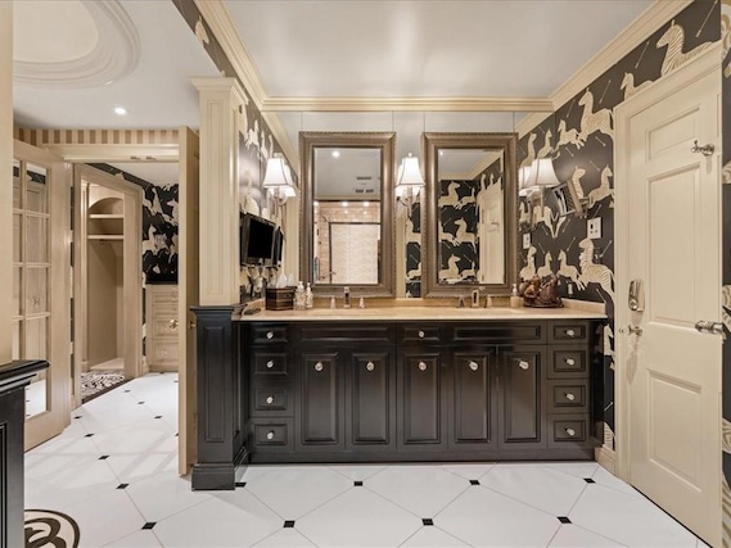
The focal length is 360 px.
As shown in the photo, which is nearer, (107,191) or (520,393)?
(520,393)

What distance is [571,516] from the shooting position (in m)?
1.95

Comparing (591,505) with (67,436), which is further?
(67,436)

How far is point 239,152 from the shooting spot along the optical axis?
7.92ft

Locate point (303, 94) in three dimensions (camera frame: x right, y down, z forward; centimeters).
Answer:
(-50, -145, 291)

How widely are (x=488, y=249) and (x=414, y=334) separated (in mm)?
1132

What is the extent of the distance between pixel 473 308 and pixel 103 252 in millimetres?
5044

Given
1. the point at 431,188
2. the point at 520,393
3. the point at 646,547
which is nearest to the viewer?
the point at 646,547

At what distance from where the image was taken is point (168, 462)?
98.1 inches

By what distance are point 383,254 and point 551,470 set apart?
194cm

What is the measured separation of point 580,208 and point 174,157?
319 centimetres

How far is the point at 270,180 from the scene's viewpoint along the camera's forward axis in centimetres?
289

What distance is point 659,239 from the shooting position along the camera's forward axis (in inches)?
80.5

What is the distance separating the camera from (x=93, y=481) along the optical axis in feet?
7.40

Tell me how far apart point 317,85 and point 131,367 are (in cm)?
394

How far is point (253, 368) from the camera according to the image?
95.3 inches

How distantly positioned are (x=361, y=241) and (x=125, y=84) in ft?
6.26

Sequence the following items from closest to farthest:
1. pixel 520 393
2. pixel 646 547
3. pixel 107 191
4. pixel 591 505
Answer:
pixel 646 547
pixel 591 505
pixel 520 393
pixel 107 191

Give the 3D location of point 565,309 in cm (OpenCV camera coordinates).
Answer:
(152, 27, 275)

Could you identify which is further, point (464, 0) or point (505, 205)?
point (505, 205)

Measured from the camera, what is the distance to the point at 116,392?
154 inches

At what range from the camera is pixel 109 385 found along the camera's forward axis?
411cm

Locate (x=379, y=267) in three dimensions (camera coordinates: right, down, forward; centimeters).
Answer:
(12, -5, 307)
